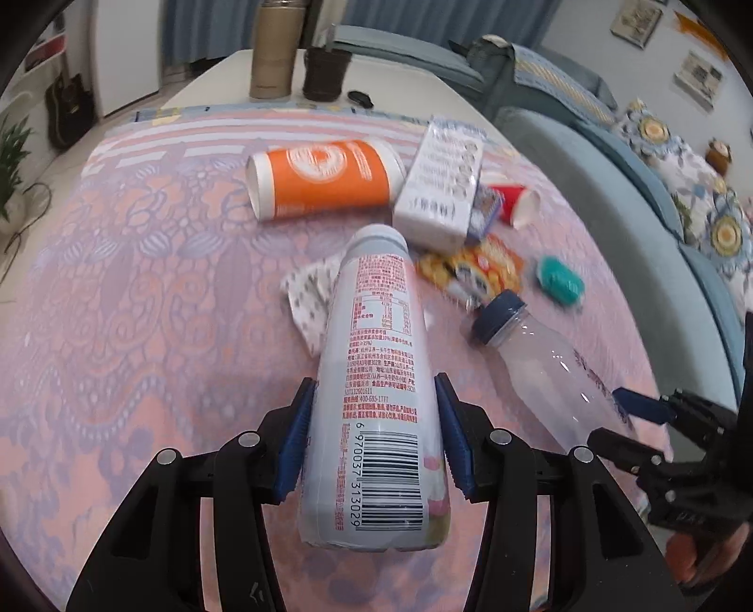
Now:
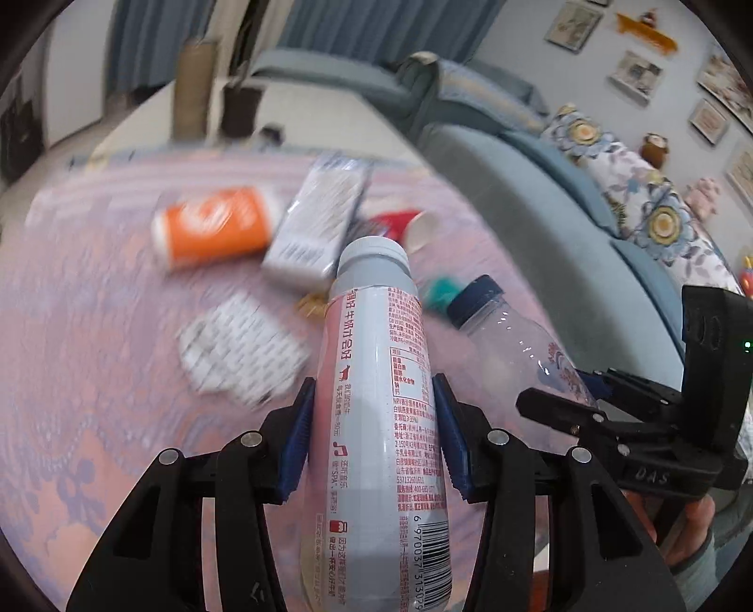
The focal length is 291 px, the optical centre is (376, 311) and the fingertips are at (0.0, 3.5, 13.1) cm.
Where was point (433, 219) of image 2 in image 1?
[537, 197]
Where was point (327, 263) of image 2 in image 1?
[460, 223]
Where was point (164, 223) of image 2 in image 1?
[266, 166]
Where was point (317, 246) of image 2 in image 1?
[448, 204]
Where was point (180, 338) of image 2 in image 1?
[281, 290]
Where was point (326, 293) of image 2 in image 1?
[450, 256]
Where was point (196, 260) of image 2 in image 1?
[301, 208]
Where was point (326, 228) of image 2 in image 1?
[455, 188]
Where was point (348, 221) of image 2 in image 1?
[475, 184]
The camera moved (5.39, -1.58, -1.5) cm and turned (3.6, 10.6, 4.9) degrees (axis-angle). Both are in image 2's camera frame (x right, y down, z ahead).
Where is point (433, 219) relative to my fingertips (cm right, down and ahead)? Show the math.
Match in image 1: (537, 197)
Lens distortion: too large to triangulate
Depth ≈ 33.0 cm
Right of the camera ≈ 6.8 cm
Down from the camera ≈ -11.1 cm
Offset = (right, down, depth) - fingertips = (6.8, -11.1, 33.0) - (0.0, 3.5, 13.1) = (6.8, -14.6, 19.9) cm
Between the fingers? no
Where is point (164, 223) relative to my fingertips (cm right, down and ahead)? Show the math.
Match in image 1: (266, 166)
Lens distortion: large, but it mostly cancels out here
Without the rotation = (266, 166) rotated by (-3.6, -10.6, -4.9) degrees = (191, 188)
Parallax in y = 188 - 223 = -35 px
Pixels from centre = 188 - 311 = -123 px
Depth = (focal length * move down - pixels from centre * move ahead) / parallax = (291 * (-1.58) - (-123) * (-1.5)) / (-35) = (-459.78 - 184.5) / (-35) = -644.28 / (-35) = 18.4 cm
Right of the camera ≈ -17.6 cm
Down from the camera ≈ -7.3 cm
Offset = (right, down, depth) - fingertips = (-17.6, -7.3, 18.4) - (0.0, 3.5, 13.1) = (-17.6, -10.8, 5.3) cm
Between the fingers? no
